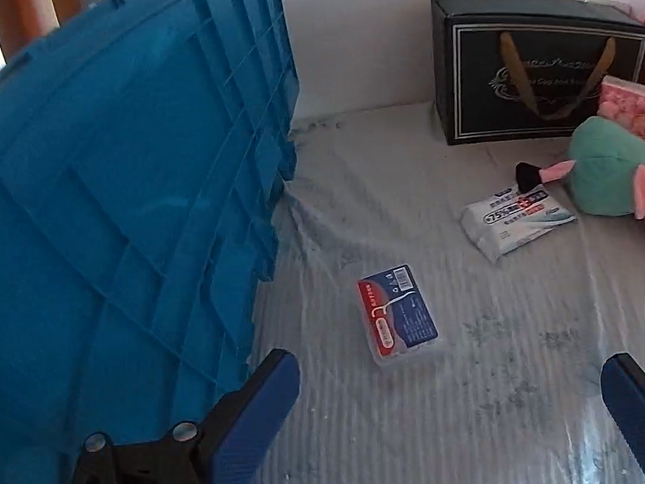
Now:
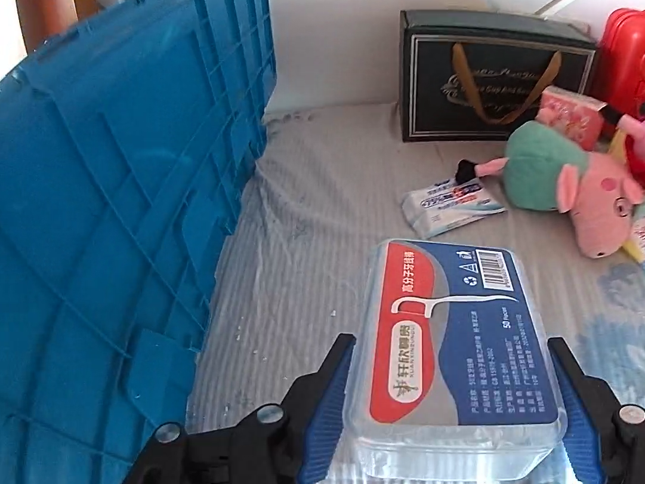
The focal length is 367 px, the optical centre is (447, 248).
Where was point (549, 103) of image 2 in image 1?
[610, 96]
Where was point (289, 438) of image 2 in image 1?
on the gripper
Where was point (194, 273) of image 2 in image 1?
[233, 345]
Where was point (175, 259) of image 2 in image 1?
[208, 335]
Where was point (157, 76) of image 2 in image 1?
[150, 99]
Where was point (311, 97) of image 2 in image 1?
[336, 102]
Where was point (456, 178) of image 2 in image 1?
[518, 186]
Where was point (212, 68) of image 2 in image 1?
[223, 80]
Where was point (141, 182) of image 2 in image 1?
[145, 251]
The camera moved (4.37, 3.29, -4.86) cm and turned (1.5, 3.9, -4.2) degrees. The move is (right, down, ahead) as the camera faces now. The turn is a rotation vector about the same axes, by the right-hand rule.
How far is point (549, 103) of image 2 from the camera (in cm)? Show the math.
Match in image 1: (610, 96)
Lens distortion: too large to triangulate
Depth by eye ≈ 42.8 cm
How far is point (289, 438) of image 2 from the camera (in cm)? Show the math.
Match in image 1: it moves with the camera, so can't triangulate
Depth by eye ≈ 6.8 cm
